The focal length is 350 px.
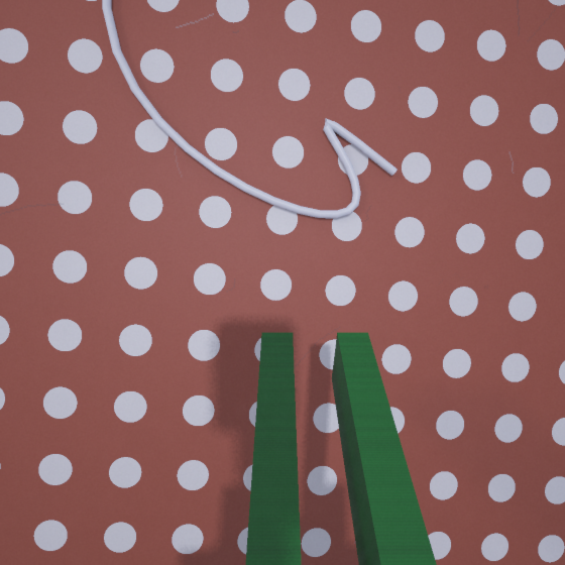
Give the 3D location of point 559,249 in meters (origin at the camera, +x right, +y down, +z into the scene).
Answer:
(0.138, -0.016, 0.175)

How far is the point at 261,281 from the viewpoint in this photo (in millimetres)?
164

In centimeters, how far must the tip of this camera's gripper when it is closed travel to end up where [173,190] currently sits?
9.9

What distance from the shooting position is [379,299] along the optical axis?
0.554ft

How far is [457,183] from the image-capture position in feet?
0.56

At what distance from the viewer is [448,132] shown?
0.17m

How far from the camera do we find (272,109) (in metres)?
0.16

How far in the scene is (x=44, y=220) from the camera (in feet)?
0.51

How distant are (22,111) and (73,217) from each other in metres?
0.05

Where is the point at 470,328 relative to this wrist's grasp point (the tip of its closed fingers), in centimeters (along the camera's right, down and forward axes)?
(8.3, 0.0, 6.0)

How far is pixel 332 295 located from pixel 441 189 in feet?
0.24

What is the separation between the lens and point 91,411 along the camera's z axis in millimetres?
160

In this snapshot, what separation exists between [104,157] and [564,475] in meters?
0.27

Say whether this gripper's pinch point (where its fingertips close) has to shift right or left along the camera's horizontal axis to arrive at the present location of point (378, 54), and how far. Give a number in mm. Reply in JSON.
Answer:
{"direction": "right", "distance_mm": 35}

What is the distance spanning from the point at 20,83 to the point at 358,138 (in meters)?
0.15

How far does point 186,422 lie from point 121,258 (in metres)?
0.08

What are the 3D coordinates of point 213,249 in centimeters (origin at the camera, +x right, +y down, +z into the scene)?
(-3.2, -1.5, 16.1)

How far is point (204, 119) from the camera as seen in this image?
15.9cm

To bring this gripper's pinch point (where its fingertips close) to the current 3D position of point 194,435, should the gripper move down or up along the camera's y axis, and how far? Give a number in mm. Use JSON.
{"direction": "down", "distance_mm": 49}

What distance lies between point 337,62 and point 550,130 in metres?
0.11

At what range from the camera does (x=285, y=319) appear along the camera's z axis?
165mm

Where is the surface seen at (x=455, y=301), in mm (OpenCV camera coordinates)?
(85, 9, 172)
